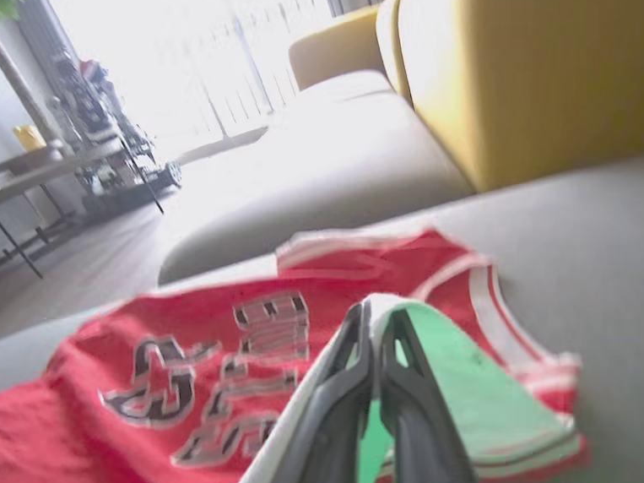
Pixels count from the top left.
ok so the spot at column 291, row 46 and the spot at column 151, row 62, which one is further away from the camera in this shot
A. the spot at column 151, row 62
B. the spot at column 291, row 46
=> A.
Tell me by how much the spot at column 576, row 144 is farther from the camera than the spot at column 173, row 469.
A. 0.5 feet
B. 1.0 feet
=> B.
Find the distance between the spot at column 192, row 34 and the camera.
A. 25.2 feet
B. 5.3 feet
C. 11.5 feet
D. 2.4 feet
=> C.
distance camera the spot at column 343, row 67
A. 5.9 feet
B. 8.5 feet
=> B.
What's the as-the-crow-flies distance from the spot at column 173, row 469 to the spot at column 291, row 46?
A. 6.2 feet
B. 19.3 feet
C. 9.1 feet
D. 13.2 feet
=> C.
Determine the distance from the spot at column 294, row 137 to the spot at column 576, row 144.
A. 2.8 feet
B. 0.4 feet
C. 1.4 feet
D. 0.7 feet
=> A.
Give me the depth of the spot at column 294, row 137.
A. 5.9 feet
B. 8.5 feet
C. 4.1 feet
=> C.
